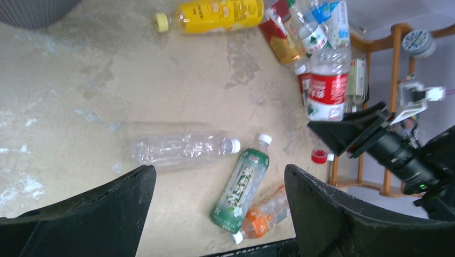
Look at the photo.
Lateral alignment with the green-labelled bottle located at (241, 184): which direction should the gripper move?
Right.

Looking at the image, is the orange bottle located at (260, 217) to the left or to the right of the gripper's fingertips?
Right.

